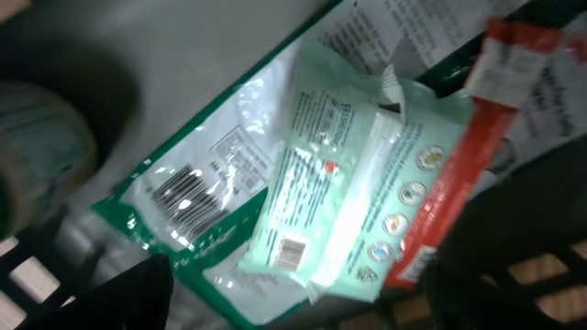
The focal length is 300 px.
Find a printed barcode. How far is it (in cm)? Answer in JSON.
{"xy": [184, 200], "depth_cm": 16.6}
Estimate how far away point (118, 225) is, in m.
0.176
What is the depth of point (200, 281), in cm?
18.9
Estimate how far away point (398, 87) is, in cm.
12.6
